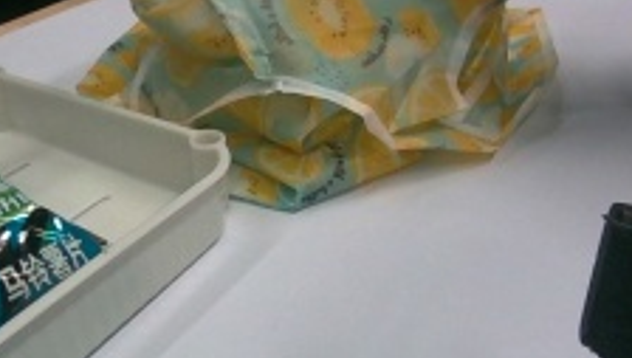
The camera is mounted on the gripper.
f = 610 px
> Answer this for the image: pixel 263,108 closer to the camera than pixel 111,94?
yes
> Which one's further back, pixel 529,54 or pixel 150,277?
pixel 529,54
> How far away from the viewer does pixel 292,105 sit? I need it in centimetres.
28.4
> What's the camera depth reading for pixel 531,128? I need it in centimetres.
36.9
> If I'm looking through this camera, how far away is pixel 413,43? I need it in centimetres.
30.3
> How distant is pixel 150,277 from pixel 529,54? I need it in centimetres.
29.5
